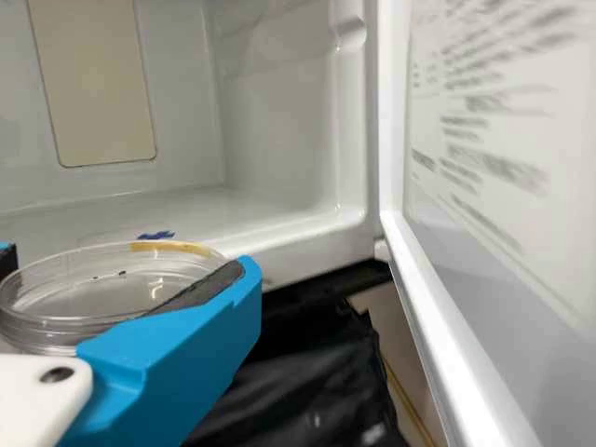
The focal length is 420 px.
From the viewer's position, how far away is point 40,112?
423 mm

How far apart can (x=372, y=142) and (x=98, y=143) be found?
31.2 centimetres

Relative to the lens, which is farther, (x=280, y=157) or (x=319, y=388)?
(x=280, y=157)

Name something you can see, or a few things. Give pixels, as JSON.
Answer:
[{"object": "petri dish", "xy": [102, 286]}]

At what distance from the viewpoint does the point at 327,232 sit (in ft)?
0.97

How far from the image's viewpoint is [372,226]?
12.18 inches

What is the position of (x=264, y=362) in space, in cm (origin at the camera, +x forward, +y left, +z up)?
(27.8, 2.2, -9.2)

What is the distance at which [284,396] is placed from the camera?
0.26m

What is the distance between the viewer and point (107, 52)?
43.5 cm

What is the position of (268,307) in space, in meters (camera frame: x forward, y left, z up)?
(0.281, 0.019, -0.057)

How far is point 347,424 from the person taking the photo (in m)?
0.23

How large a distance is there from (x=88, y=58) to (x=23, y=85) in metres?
0.07

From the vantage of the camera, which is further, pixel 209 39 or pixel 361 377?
pixel 209 39

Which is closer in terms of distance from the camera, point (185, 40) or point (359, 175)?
point (359, 175)

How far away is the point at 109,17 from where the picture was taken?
430 millimetres

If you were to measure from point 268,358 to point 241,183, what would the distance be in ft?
0.81

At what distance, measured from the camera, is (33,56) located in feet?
1.34

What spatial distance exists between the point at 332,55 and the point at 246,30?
0.15 m
